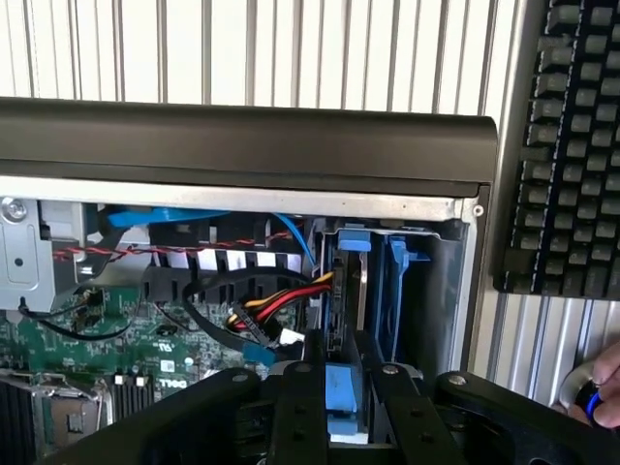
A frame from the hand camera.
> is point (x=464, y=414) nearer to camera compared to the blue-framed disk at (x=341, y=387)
yes
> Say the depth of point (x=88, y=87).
13.6 inches
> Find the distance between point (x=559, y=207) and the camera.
12.1 inches
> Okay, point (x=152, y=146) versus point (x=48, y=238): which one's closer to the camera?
point (x=152, y=146)
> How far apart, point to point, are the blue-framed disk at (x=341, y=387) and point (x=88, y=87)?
13.3 inches
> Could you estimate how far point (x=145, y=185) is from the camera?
7.1 inches
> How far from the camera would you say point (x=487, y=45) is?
12.8 inches
